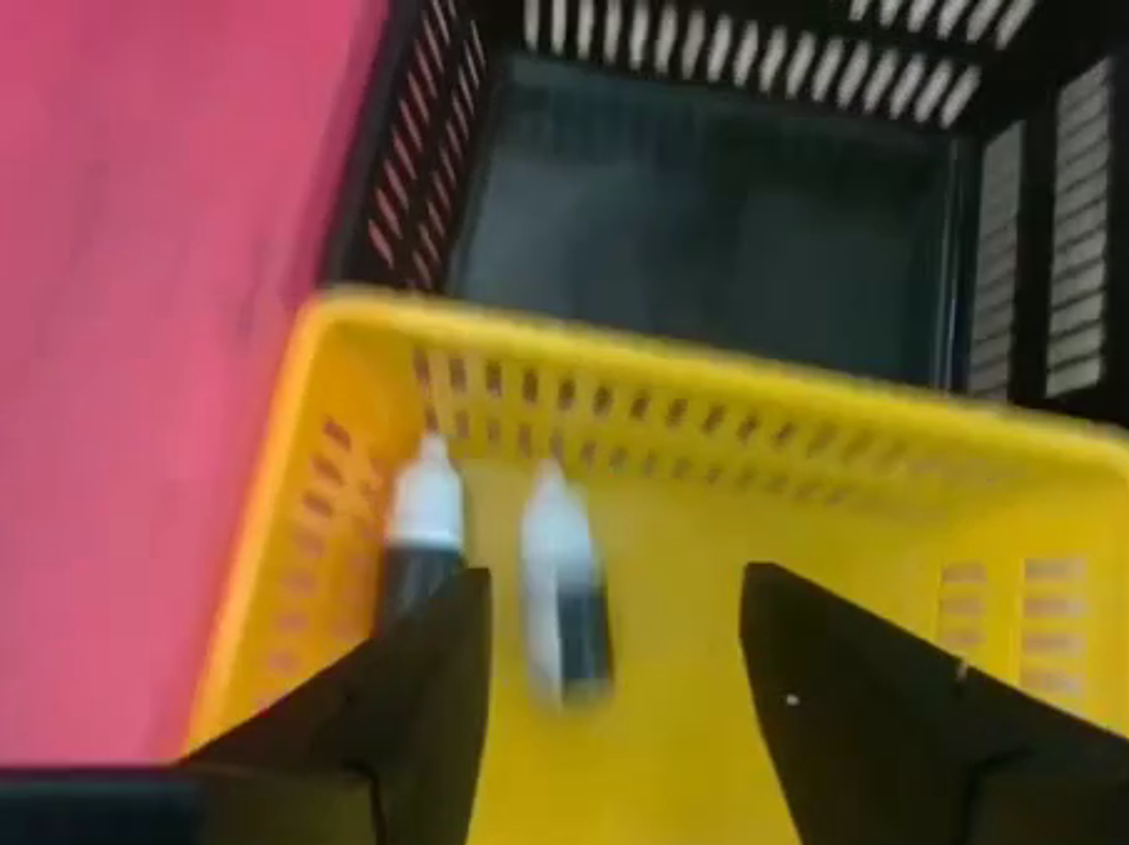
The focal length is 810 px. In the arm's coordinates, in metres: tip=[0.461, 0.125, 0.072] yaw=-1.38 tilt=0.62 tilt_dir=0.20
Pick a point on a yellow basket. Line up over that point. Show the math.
Yellow basket: at (876, 549)
Spot straight below the gripper: (605, 627)
Offset right in the image: about 0.064 m
Offset up in the image: about 0.018 m
Image right, in the arm's axes = (cos(yaw), sin(yaw)) = (cos(-1.38), sin(-1.38)) = (0.190, -0.982)
Image up, in the arm's axes = (-sin(yaw), cos(yaw)) = (0.982, 0.190)
Move = offset right * image right + offset up * image up = 0.064 * (0.190, -0.982) + 0.018 * (0.982, 0.190) = (0.030, -0.059) m
Goal = tip + move = (0.461, 0.125) + (0.030, -0.059) = (0.491, 0.066) m
Distance to move = sqrt(0.030^2 + (-0.059)^2) = 0.066 m
Lined up before moving (within 0.02 m)? 0.066 >= 0.02, so no
